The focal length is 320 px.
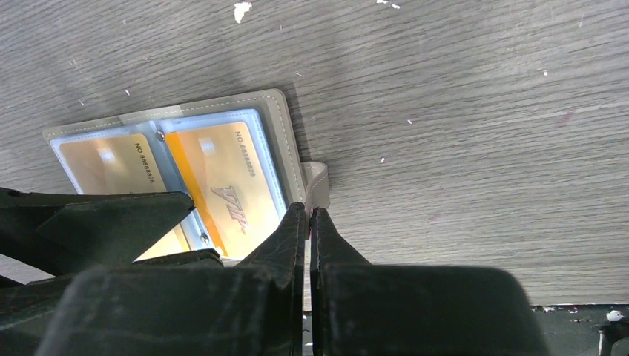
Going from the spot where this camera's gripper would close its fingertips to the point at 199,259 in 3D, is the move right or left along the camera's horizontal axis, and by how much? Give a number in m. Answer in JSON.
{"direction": "left", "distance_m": 0.049}

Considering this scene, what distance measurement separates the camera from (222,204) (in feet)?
0.617

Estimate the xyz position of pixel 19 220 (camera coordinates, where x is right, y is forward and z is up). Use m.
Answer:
(-0.142, 0.152, -0.020)

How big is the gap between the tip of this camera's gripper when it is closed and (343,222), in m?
0.043

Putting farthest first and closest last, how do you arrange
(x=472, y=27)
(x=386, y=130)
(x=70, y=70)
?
(x=70, y=70), (x=386, y=130), (x=472, y=27)

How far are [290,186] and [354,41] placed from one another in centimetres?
7.9

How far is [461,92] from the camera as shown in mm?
141

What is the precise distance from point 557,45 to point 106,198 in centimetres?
22.2

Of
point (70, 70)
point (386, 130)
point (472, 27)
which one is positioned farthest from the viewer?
point (70, 70)

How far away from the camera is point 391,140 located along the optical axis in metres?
0.158

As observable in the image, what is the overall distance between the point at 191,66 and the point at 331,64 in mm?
72

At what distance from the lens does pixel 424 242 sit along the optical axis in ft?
0.593

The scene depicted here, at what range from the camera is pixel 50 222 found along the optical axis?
158mm

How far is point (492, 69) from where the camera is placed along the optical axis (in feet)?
0.439

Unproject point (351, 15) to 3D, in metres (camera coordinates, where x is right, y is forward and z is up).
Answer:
(0.015, 0.136, 0.070)

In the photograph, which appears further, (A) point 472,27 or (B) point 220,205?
(B) point 220,205

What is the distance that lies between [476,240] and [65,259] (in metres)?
0.220

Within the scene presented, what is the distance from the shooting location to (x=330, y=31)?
141 millimetres

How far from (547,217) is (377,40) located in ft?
0.396

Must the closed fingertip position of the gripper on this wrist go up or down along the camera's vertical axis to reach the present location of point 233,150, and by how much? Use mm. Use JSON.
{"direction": "up", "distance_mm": 32}

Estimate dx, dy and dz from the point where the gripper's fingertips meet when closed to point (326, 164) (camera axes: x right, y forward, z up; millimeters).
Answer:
(9, 22, 25)

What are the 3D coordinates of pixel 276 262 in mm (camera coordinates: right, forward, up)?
(-11, 84, -22)

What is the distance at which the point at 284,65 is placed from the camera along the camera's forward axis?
0.499 feet

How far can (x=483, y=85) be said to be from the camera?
0.137 metres

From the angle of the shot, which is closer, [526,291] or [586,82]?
[586,82]

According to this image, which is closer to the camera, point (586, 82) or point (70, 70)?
point (586, 82)

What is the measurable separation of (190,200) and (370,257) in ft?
0.370
